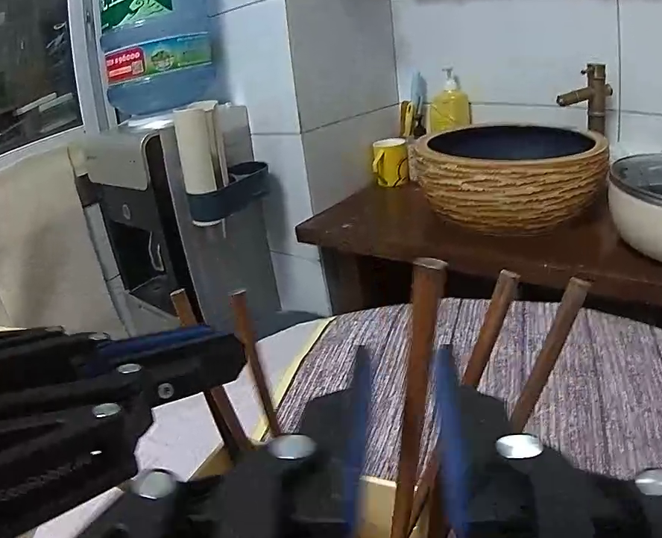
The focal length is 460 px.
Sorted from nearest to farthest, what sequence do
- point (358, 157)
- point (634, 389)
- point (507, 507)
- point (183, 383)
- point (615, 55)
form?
point (507, 507) < point (183, 383) < point (634, 389) < point (615, 55) < point (358, 157)

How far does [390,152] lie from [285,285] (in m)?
0.420

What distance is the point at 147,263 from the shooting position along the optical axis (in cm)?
104.8

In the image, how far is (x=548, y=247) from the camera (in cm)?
69.3

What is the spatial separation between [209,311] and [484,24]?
3.060ft

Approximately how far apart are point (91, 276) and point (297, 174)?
0.612 meters

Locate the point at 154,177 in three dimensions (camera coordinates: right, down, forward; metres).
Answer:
(-0.350, -0.172, 0.843)

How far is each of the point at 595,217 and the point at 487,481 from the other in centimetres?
83.5

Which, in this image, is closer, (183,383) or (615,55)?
(183,383)

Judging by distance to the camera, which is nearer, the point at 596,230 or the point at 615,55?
the point at 596,230

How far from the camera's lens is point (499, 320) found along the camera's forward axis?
6.51 inches

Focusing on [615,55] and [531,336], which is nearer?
[531,336]

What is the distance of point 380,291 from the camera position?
996 millimetres

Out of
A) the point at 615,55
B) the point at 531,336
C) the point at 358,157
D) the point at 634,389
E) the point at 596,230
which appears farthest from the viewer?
the point at 358,157

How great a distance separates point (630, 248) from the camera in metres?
0.636

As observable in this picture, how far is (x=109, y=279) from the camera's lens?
44.46 inches

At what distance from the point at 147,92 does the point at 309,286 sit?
584 mm

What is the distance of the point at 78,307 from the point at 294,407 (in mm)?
866

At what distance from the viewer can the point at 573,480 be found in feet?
0.211

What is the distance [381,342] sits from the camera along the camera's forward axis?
0.533 metres

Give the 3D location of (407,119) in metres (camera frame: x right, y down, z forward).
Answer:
(0.189, -0.379, 1.115)

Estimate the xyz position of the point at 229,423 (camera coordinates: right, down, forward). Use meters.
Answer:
(-0.055, 0.081, 0.229)

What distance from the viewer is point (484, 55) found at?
98.1 cm
